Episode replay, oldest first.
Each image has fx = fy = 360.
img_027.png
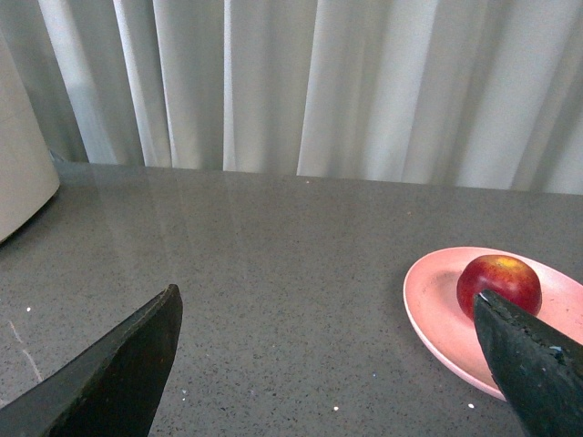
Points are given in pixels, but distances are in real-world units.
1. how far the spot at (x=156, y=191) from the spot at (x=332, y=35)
About 16.6 inches.
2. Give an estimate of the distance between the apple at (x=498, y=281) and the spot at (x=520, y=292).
About 0.8 inches.
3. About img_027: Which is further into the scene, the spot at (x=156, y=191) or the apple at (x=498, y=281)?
The spot at (x=156, y=191).
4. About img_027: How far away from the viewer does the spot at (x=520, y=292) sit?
About 14.2 inches.
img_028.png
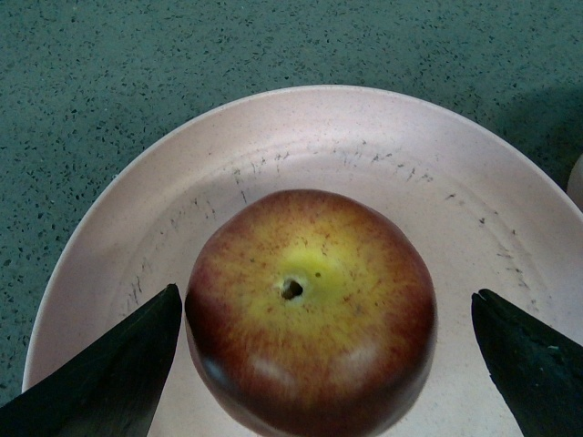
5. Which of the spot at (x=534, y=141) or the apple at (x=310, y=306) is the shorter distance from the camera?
The apple at (x=310, y=306).
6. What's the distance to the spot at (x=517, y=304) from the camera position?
About 6.2 inches.
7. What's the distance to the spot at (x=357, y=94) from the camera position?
About 6.7 inches.
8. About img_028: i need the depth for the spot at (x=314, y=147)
About 7.1 inches.
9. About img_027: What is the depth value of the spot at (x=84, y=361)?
About 2.8 inches.
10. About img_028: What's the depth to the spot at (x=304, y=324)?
About 3.3 inches.
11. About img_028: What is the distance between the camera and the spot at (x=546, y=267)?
About 6.0 inches.
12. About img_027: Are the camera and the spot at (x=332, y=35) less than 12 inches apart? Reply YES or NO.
NO.
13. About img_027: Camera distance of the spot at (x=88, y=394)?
About 2.5 inches.
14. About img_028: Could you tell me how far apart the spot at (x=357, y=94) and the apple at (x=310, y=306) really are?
About 4.7 inches.
